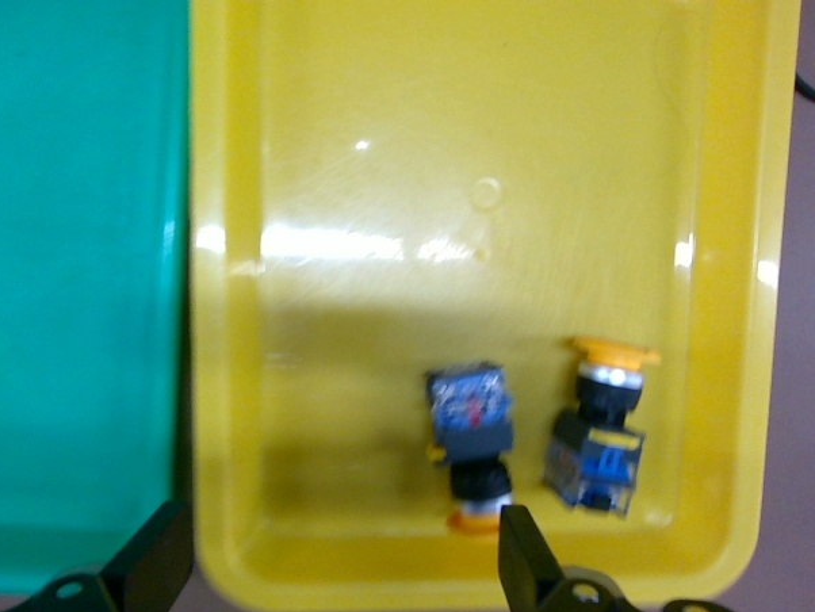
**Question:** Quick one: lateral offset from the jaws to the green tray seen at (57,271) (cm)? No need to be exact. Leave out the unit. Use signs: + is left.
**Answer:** 14

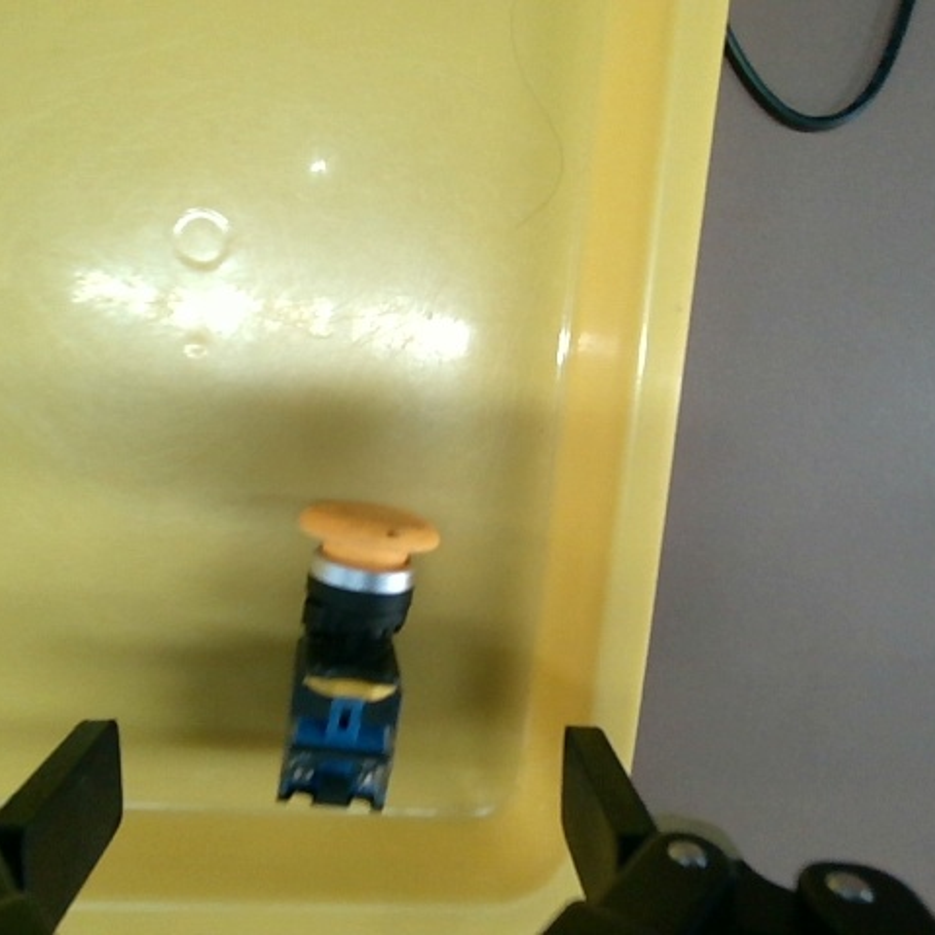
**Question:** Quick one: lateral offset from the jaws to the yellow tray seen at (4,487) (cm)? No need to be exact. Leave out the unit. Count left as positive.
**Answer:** 10

